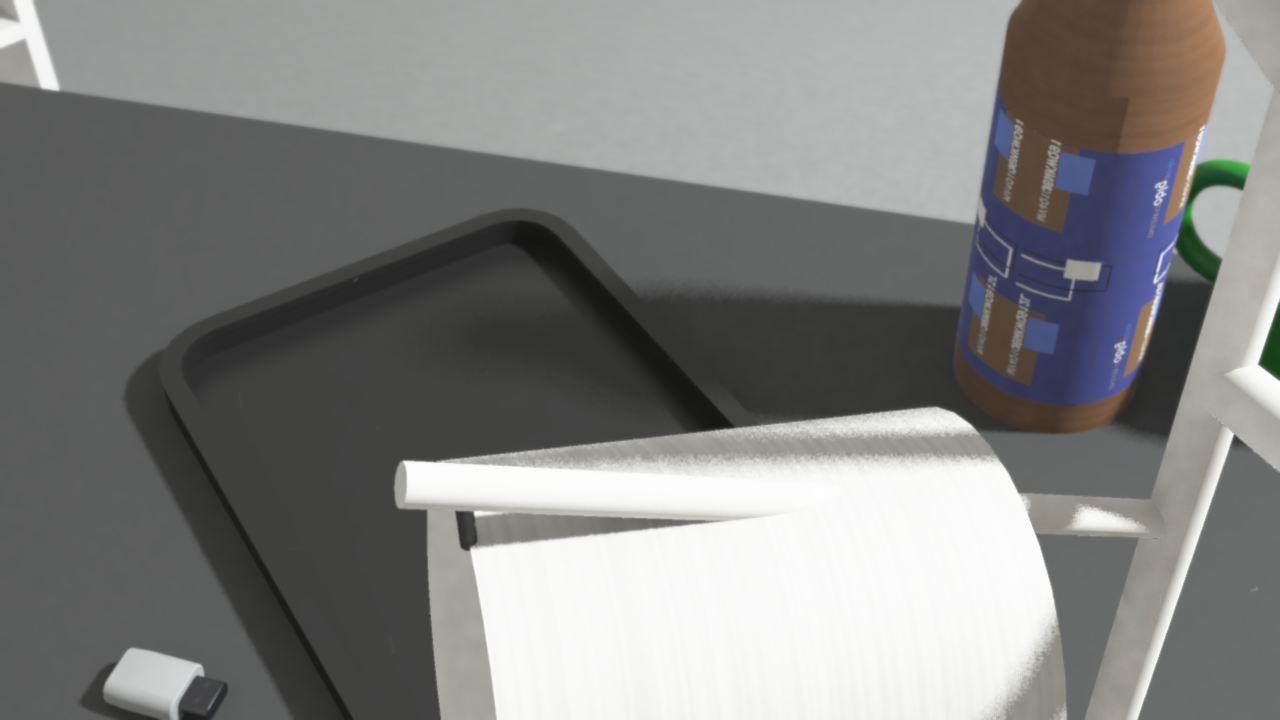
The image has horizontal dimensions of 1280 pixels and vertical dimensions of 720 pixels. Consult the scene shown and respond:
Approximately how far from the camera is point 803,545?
0.235 m

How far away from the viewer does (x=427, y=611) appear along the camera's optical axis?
526 millimetres

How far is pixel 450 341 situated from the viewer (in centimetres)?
62.1

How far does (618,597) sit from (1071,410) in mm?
384

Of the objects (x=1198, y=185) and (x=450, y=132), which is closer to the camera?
(x=1198, y=185)

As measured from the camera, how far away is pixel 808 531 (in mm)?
237

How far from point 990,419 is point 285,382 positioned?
262 millimetres

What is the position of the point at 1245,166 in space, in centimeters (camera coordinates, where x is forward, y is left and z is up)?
(58.7, -22.0, 7.0)

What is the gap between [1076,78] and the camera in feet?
1.603

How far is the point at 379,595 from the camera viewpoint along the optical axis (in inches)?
20.90

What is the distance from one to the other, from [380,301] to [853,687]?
436 millimetres

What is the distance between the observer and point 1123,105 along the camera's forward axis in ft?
1.599

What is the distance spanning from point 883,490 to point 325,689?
308 millimetres

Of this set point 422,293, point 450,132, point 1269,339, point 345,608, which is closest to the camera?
point 345,608

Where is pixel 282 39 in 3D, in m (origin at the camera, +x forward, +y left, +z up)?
(2.503, 0.554, 0.497)

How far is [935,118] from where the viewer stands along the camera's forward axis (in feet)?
7.620

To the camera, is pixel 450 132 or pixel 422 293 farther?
pixel 450 132

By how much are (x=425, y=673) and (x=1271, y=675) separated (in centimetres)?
26.5

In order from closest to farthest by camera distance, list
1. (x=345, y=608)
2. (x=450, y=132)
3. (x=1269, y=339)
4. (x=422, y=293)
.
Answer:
(x=345, y=608)
(x=1269, y=339)
(x=422, y=293)
(x=450, y=132)

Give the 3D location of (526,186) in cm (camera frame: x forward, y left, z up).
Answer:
(69.7, 4.9, 7.5)

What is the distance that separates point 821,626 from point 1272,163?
3.48 inches

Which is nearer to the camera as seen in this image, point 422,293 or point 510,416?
point 510,416

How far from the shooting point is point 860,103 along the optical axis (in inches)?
92.64
